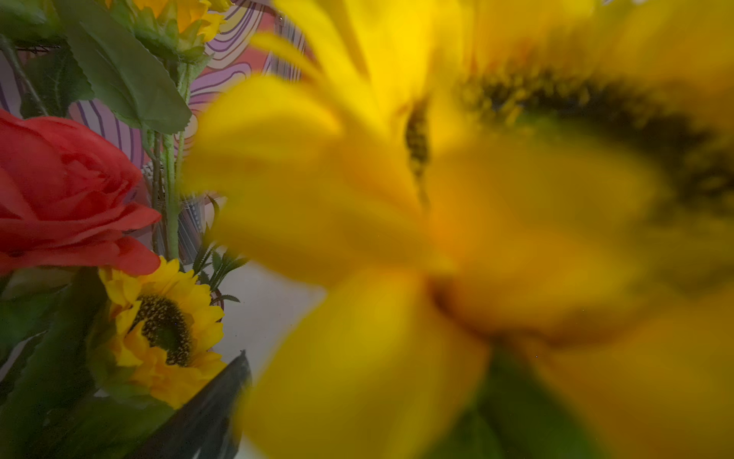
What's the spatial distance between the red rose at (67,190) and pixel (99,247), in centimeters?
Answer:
~2.6 cm
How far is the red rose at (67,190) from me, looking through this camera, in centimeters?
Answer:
~10.9 cm
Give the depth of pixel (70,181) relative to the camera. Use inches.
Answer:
~4.4 in
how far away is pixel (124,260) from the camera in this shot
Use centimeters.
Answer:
~13.0 cm
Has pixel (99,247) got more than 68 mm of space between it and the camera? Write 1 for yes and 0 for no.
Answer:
1
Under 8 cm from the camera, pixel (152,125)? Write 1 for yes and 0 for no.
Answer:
0
